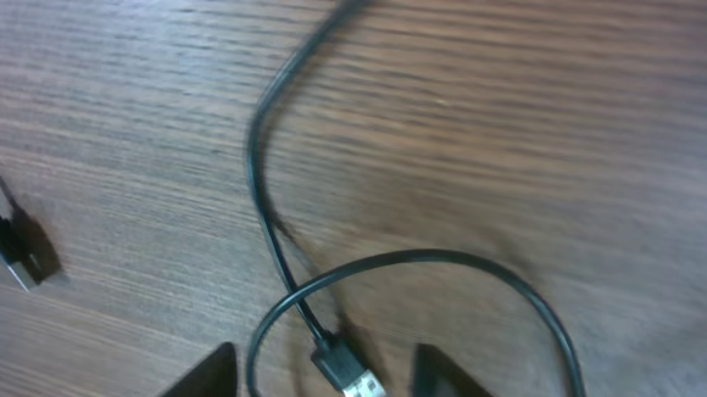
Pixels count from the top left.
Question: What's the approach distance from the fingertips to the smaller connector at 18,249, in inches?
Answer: 2.5

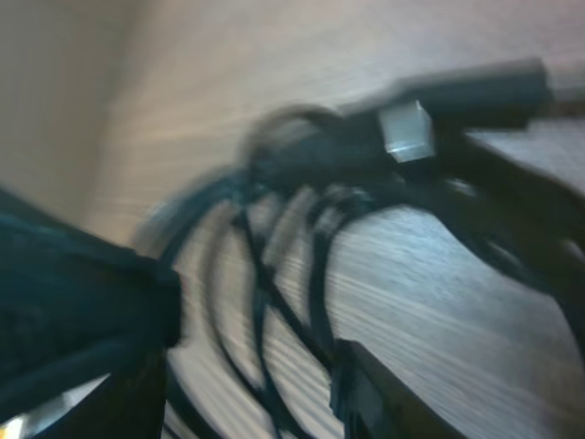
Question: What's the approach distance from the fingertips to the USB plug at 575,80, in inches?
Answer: 2.6

